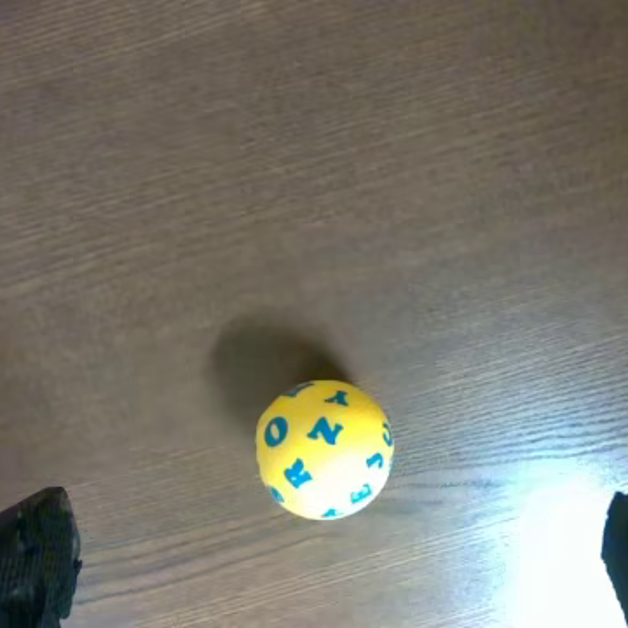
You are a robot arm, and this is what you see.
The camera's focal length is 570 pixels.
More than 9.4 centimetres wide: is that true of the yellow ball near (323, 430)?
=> No
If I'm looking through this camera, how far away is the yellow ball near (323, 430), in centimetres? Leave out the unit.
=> 24.8
